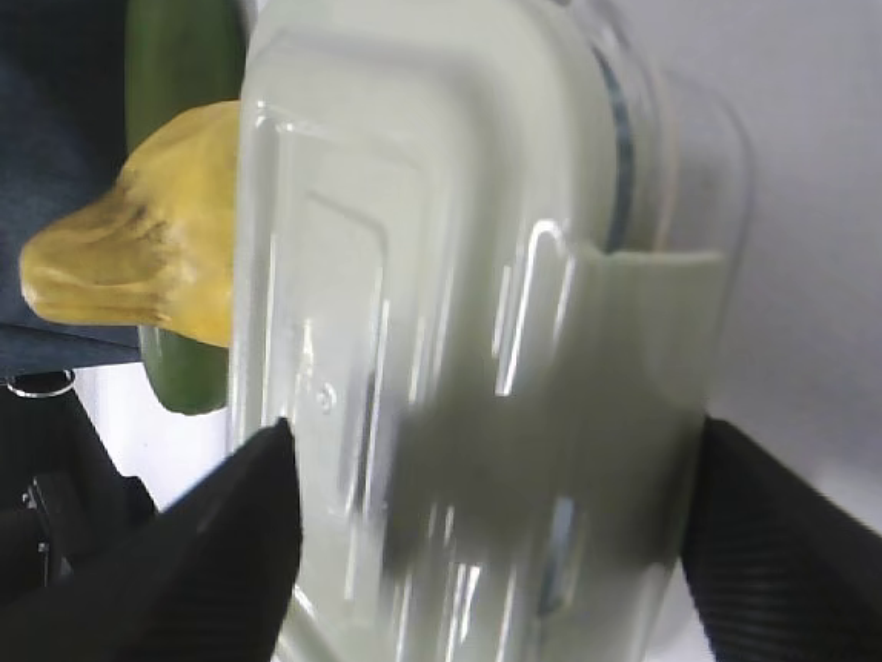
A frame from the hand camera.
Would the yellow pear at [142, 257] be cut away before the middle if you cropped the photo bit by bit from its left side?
yes

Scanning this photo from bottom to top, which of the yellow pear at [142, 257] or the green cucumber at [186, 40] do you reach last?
the green cucumber

